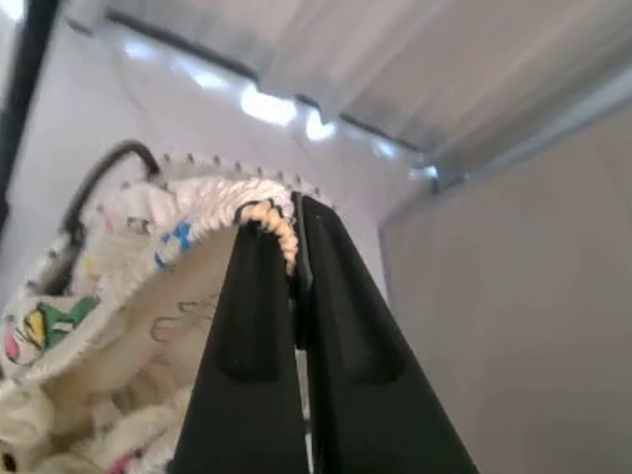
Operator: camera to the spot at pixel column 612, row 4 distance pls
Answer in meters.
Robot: 1.345 meters
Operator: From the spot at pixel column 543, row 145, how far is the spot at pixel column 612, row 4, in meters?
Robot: 0.419 meters
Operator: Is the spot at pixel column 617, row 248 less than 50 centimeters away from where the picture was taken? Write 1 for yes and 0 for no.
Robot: 0
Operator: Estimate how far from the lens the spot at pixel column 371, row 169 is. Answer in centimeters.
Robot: 157.6 centimeters
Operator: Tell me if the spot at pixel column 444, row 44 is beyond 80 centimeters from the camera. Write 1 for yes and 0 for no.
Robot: 1
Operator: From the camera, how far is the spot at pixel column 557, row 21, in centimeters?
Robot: 138.7 centimeters
